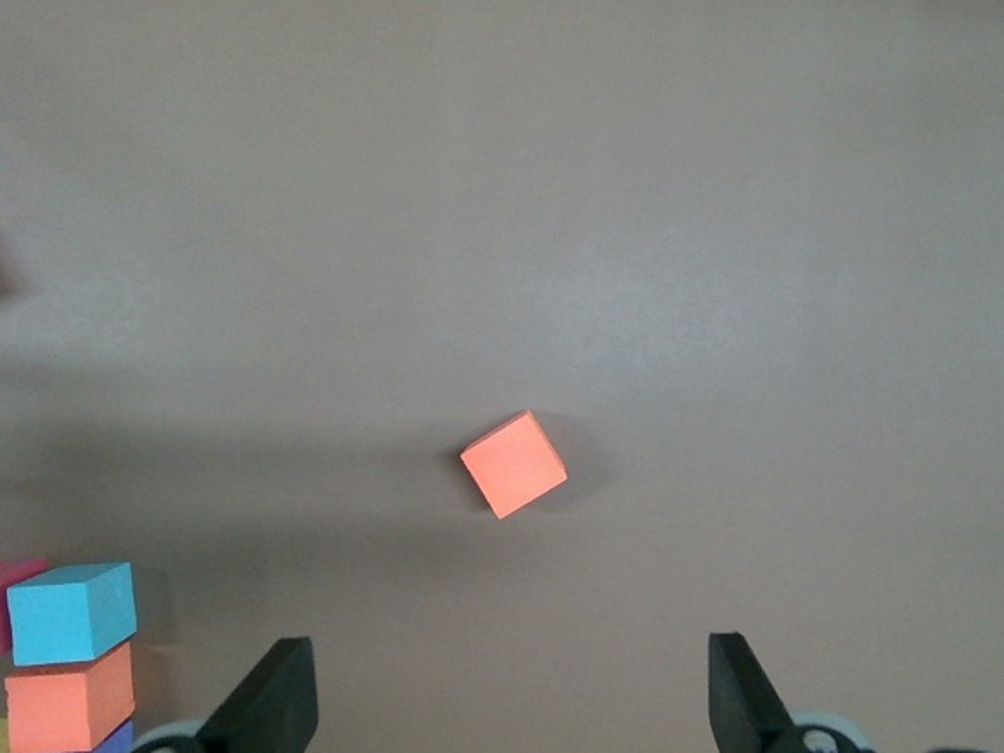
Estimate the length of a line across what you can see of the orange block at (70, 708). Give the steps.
True size ≈ 6.7 cm
Edges: (68, 665), (73, 752)
Size in the image = sqrt((73 - 68)^2 + (752 - 665)^2) = 87 px
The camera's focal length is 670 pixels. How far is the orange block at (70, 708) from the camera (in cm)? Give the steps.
Depth = focal length * true size / size in the image = 670 * 6.7 / 87 = 51.6 cm
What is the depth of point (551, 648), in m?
0.59
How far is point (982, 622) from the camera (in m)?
0.60
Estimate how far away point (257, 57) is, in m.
0.55
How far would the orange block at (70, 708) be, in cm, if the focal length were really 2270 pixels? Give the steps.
Depth = focal length * true size / size in the image = 2270 * 6.7 / 87 = 174.8 cm
